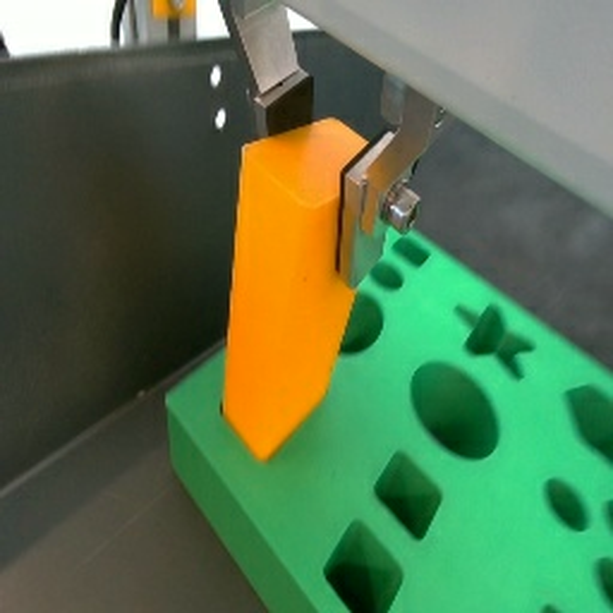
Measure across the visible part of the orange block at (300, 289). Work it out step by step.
Actual size ~ 4.9 cm
Edges: (234, 285), (353, 293)
Size in pixels = sqrt((353 - 234)**2 + (293 - 285)**2) = 119 px
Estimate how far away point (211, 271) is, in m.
0.264
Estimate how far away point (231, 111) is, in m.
0.244
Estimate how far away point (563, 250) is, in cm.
34.0
